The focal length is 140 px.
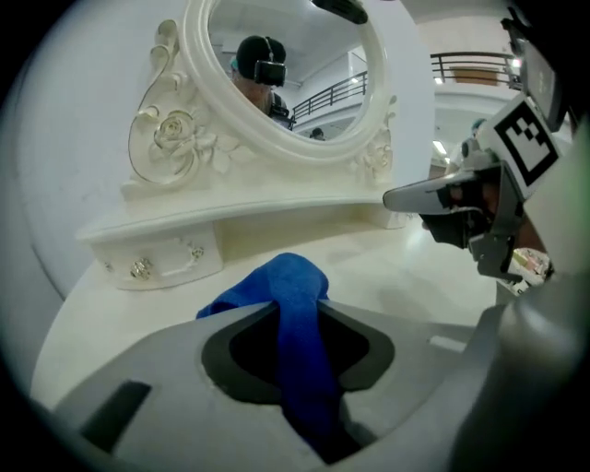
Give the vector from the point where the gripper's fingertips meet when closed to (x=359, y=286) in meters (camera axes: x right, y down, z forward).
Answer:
(0.079, 0.017, 0.061)

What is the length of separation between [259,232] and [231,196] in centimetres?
8.8

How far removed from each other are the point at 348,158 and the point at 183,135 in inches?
13.40

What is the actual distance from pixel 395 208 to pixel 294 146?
8.02 inches

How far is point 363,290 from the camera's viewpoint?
164mm

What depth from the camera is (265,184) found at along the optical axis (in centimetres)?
26.2

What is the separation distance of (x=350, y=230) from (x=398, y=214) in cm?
15.6

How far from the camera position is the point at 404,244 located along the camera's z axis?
274 millimetres

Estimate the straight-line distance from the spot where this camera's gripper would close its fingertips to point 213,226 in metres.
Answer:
0.12

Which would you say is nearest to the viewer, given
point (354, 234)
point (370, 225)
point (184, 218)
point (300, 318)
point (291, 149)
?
point (300, 318)

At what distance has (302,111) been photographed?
4.11 metres

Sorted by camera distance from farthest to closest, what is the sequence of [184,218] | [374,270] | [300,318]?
[374,270], [184,218], [300,318]

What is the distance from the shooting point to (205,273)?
0.16 m

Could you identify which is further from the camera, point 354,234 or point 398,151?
point 398,151

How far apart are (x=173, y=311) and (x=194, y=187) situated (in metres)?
0.19

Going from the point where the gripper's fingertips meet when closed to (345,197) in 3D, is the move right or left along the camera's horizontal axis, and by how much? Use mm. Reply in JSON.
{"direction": "right", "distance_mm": 76}

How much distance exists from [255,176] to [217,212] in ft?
0.49

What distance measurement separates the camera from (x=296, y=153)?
245mm

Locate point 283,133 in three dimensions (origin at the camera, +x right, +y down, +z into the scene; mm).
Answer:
(-20, -180, 216)

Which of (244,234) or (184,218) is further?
(244,234)

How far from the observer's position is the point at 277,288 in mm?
99

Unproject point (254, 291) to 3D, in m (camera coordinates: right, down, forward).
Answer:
(-0.031, 0.046, 0.104)

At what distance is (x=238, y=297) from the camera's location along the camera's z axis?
10.2 cm

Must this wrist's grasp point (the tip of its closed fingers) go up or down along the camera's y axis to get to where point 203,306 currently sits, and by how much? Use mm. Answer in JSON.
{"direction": "down", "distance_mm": 27}

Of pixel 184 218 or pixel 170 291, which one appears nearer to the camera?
pixel 184 218

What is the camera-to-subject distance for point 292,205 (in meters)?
0.17

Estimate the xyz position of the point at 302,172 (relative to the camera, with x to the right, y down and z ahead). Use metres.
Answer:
(0.018, -0.133, 0.286)
